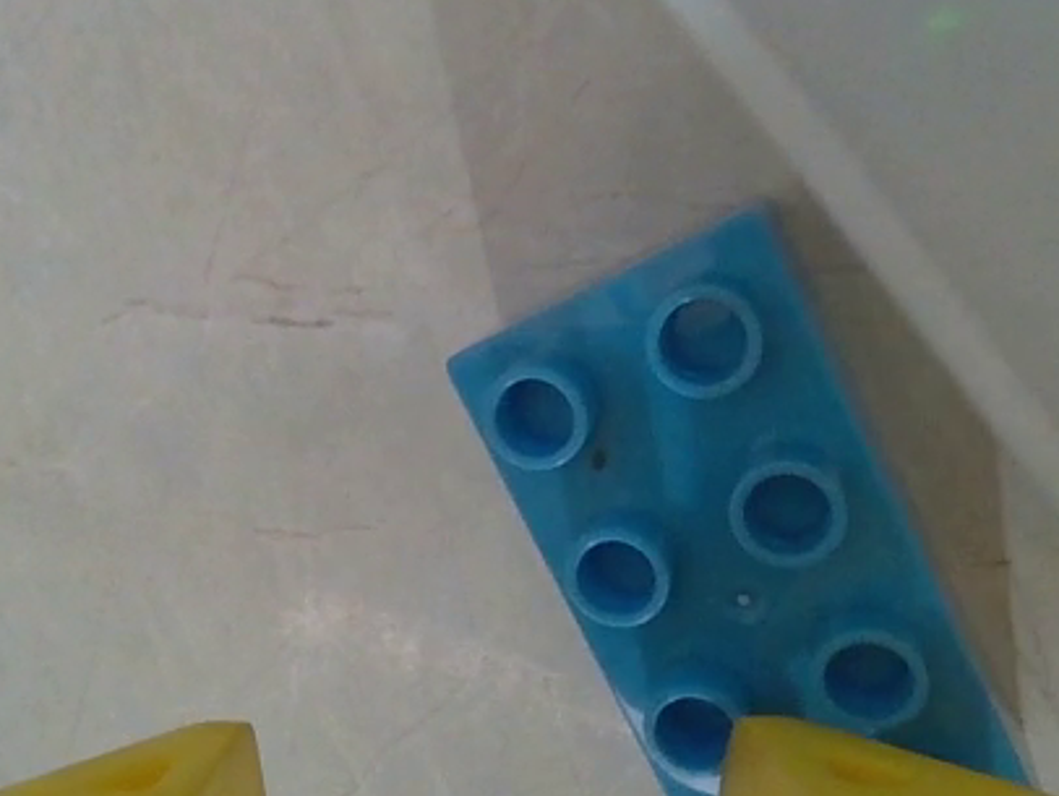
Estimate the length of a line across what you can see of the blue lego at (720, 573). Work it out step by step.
Real span ~ 3.1 cm
Edge pixels: (586, 636), (896, 491)
Apparent span = sqrt((896 - 586)**2 + (636 - 491)**2) = 342 px
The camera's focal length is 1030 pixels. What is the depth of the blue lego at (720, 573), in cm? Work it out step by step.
Depth = focal length * real span / apparent span = 1030 * 3.1 / 342 = 9.3 cm
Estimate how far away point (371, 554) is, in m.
0.126
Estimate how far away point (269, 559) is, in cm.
13.1
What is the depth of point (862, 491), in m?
0.087
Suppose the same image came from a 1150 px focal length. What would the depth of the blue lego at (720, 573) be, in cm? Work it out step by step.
Depth = focal length * real span / apparent span = 1150 * 3.1 / 342 = 10.4 cm
